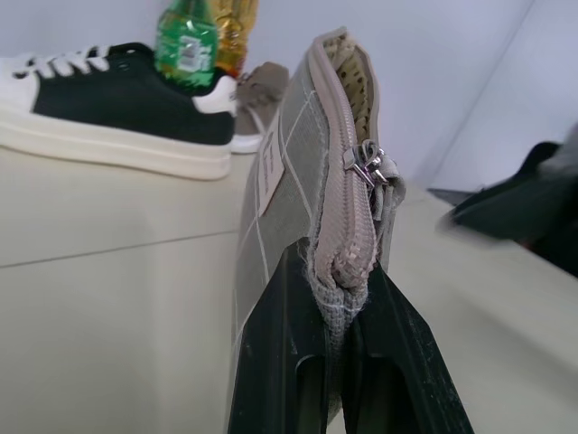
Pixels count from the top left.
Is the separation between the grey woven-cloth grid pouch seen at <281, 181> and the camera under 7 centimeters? No.
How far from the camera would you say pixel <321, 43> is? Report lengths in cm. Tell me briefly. The z-distance from the camera to pixel <321, 43> is 14.8 centimeters.
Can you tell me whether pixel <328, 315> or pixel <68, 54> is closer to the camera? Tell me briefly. Of pixel <328, 315> and pixel <68, 54>, the shallower in depth is pixel <328, 315>.
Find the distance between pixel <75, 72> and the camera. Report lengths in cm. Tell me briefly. Seen from the camera, pixel <75, 72> lies at a depth of 30.6 centimeters.
